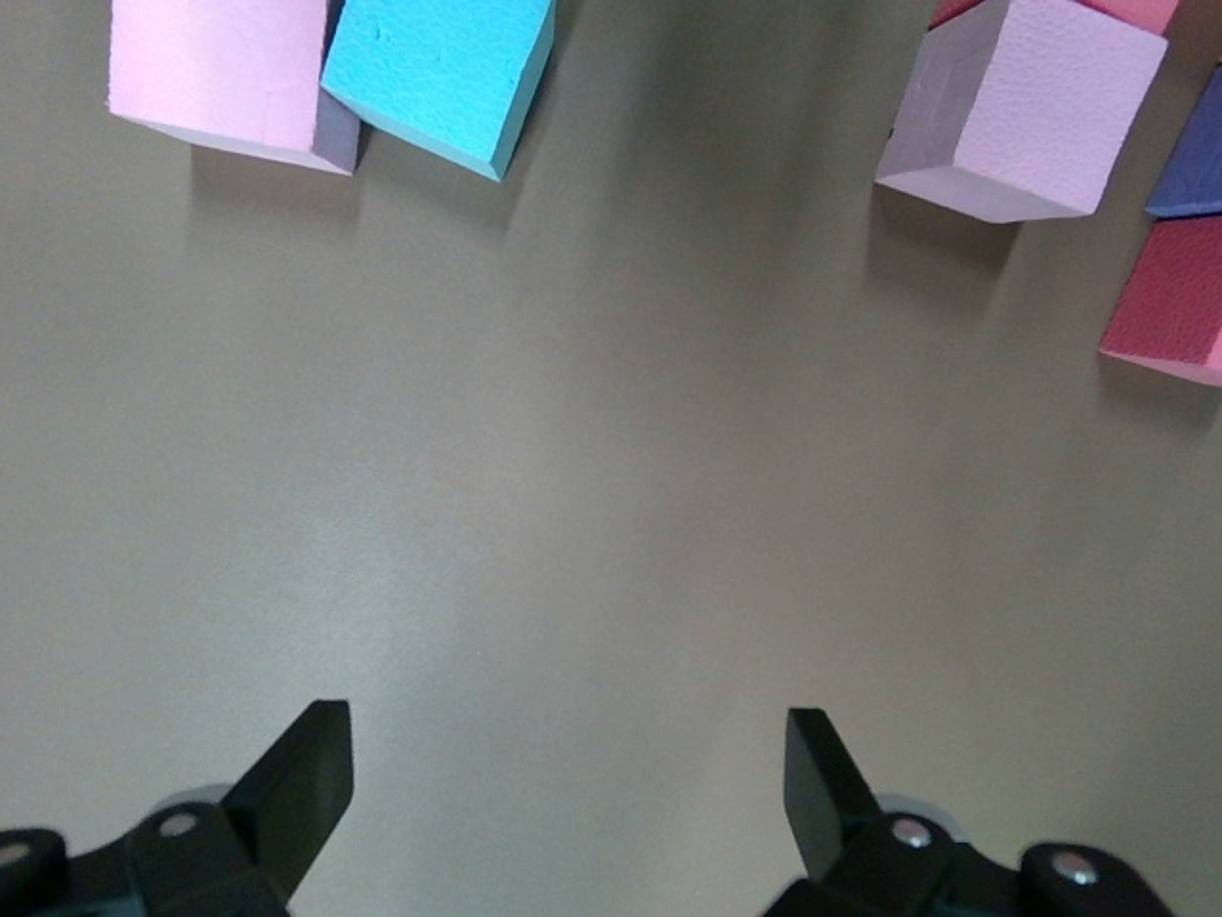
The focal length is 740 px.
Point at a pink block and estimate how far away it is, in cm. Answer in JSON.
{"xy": [222, 75], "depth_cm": 23.3}
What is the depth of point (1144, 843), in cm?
42.0
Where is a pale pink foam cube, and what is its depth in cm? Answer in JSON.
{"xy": [1024, 94], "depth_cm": 25.2}
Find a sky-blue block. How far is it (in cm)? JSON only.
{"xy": [443, 75], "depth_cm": 23.7}
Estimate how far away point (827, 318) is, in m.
0.33
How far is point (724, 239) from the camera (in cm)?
31.7
